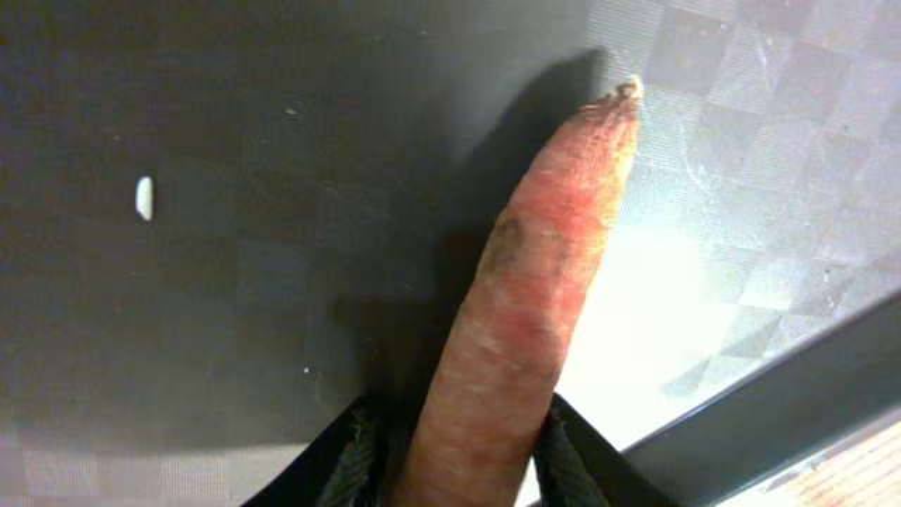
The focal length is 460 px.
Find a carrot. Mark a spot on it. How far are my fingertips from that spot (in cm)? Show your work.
Where the fingertips would meet: pixel (449, 416), depth ≈ 9.5 cm
Carrot: pixel (486, 407), depth ≈ 6.9 cm
Ahead = object depth − fingertip depth = 6.9 − 9.5 = -2.6 cm
Right of the fingertips ≈ 0.6 cm
Down from the fingertips ≈ -1.1 cm
Distance = √(ahead² + right² + down²) = √((-2.6)² + 0.6² + (-1.1)²) = 2.9 cm
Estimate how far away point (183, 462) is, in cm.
9.4
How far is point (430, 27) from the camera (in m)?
0.069
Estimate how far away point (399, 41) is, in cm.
6.9
